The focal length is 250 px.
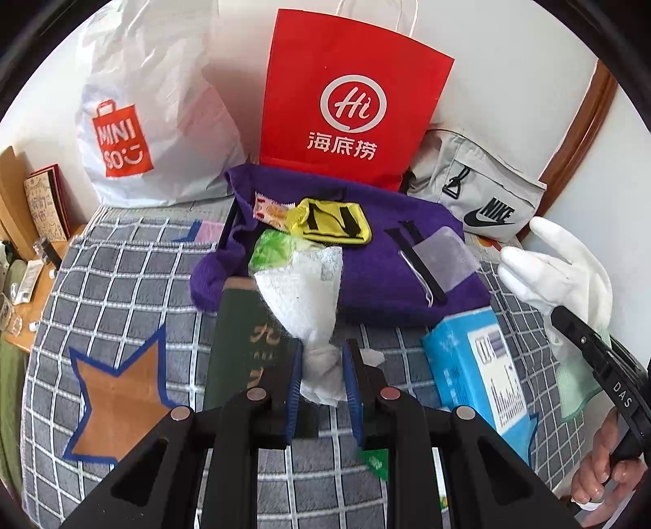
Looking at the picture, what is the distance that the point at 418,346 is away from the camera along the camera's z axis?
26.3cm

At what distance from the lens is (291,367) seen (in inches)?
3.68

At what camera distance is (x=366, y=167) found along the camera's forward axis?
338 millimetres

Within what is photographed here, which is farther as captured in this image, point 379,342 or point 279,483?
point 379,342

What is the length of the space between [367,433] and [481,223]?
0.47 m

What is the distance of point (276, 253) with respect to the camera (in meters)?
0.26

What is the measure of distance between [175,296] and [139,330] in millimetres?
55

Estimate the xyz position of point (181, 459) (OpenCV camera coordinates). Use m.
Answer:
(-0.038, 0.047, 0.047)

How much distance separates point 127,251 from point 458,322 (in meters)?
0.39

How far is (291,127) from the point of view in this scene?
285mm

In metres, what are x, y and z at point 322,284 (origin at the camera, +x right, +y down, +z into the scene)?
(0.001, 0.001, 0.137)

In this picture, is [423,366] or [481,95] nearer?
[423,366]

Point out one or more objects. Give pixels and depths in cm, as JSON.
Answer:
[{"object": "red paper bag", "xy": [346, 102], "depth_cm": 25.4}, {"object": "blue tissue box", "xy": [476, 366], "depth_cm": 19.8}, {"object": "white plastic bag", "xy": [151, 118], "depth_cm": 16.5}, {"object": "snack packet", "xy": [269, 210], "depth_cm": 30.3}, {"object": "grey Nike bag", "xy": [480, 191], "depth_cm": 35.1}, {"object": "checked blanket", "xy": [122, 285], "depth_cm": 22.0}]

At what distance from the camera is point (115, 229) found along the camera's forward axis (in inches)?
9.89

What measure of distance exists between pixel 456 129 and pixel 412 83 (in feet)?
0.40

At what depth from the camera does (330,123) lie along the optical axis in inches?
11.00

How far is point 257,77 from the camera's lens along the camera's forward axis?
0.29 metres

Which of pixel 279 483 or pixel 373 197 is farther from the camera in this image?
pixel 373 197
